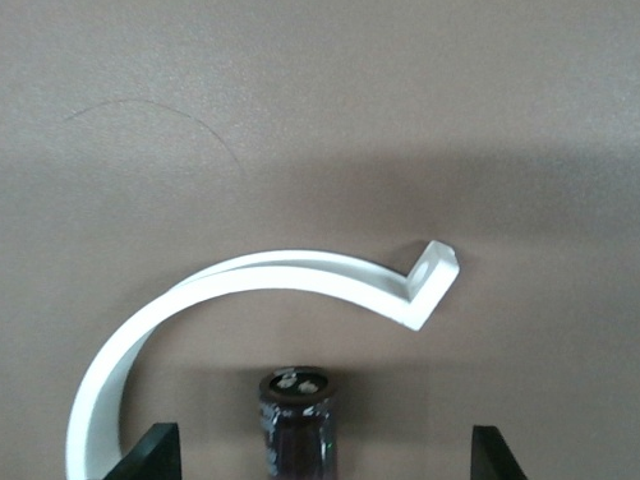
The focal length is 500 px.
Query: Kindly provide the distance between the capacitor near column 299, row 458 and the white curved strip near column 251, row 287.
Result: They're about 0.062 metres apart.
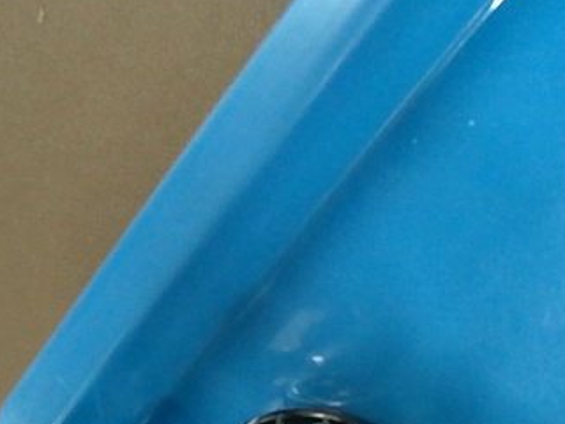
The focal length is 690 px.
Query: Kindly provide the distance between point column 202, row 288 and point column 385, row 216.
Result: They're about 0.043 metres apart.
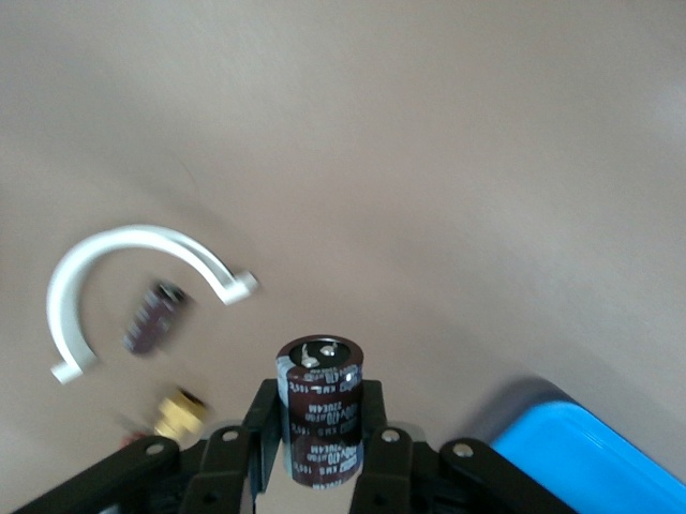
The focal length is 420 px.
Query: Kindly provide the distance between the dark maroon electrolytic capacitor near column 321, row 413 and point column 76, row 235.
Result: They're about 0.322 metres apart.
